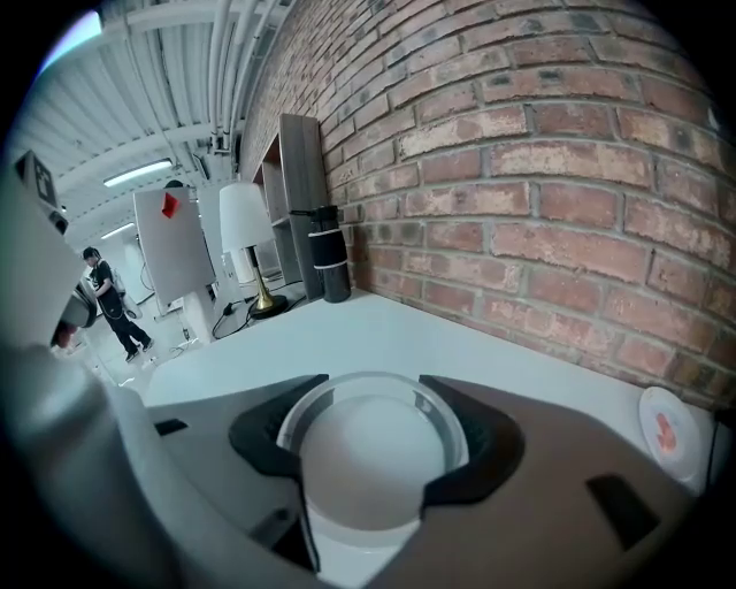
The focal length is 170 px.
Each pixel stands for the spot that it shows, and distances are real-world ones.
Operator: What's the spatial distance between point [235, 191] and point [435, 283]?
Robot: 54.2 cm
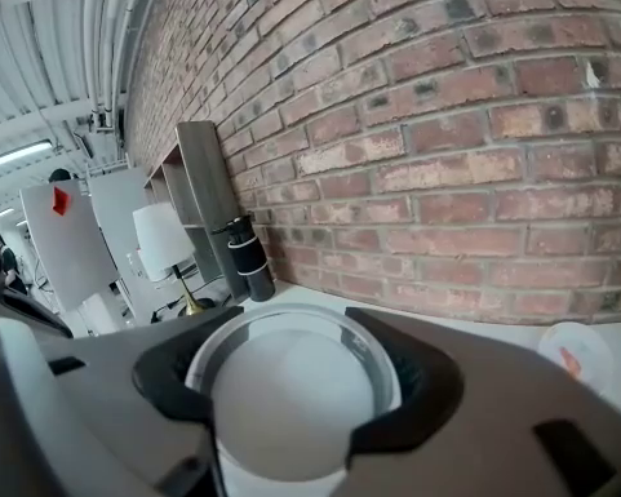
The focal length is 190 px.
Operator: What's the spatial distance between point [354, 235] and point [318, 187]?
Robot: 12.9 cm
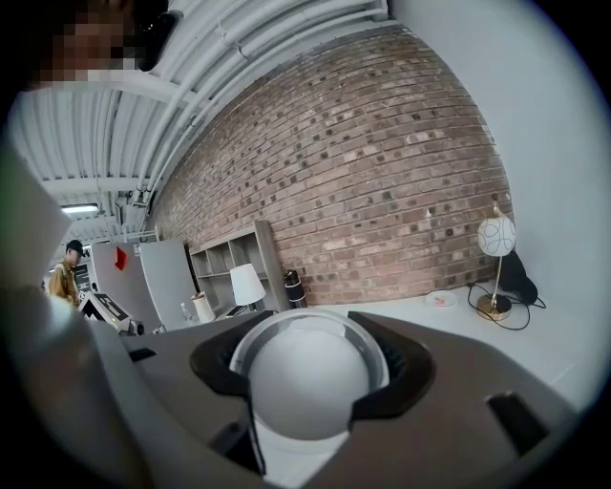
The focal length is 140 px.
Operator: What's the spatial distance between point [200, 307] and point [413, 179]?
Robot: 153.1 cm
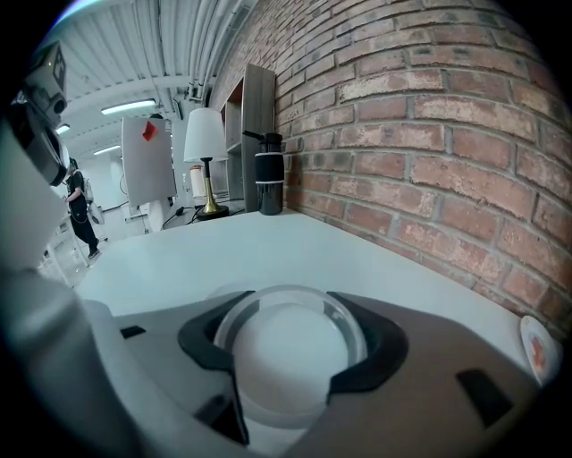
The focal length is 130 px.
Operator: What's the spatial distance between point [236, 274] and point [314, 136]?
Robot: 39.7 cm
